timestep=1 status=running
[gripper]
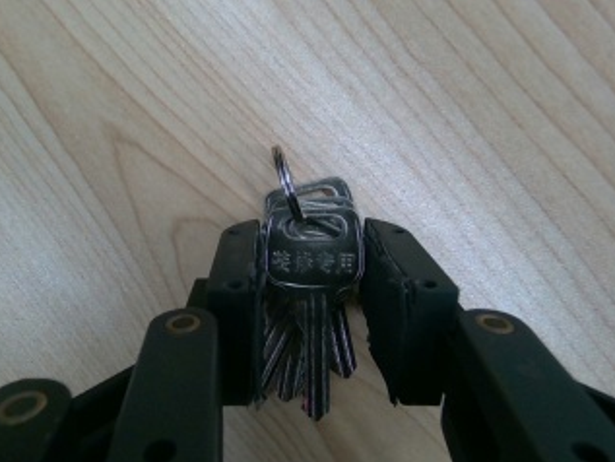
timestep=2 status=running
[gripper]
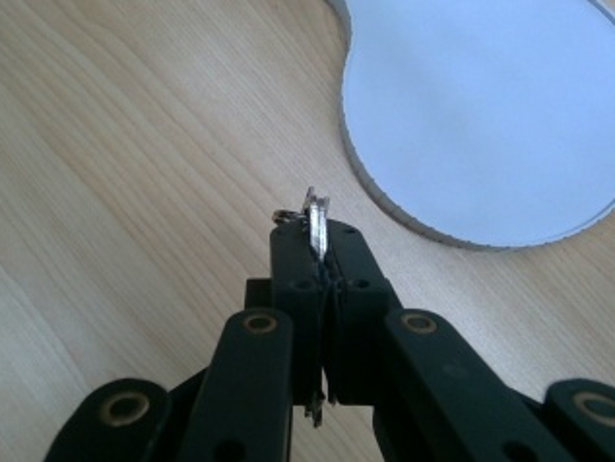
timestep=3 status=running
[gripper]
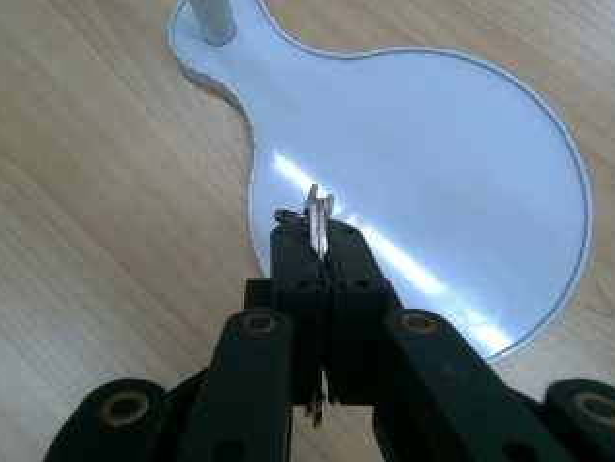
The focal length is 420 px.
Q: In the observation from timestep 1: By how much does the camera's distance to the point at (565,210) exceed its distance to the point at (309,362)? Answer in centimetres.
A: That's about 2.9 cm.
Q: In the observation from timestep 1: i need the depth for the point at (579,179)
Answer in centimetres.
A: Around 11.6 cm.
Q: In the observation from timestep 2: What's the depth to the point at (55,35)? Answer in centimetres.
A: Estimated at 25.3 cm.
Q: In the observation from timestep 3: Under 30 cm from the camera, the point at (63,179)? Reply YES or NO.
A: YES
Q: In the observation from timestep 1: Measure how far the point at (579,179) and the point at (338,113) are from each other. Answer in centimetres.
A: Around 6.6 cm, point to point.
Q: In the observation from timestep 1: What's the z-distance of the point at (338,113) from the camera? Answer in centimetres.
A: Depth: 11.3 cm.
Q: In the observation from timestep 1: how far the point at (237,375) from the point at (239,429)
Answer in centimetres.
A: About 4.6 cm, straight-line.
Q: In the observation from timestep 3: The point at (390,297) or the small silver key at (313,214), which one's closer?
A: Looks like the point at (390,297).
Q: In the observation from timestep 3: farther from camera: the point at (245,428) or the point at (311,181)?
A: The point at (311,181), I'd say.
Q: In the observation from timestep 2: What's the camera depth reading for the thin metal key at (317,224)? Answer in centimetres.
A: Its depth is about 10.1 cm.
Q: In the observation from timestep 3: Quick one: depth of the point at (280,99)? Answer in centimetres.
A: Somewhere near 22.7 cm.
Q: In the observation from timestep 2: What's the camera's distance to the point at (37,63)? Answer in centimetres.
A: 25.0 cm.
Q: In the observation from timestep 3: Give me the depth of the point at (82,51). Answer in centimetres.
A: Approximately 24.6 cm.
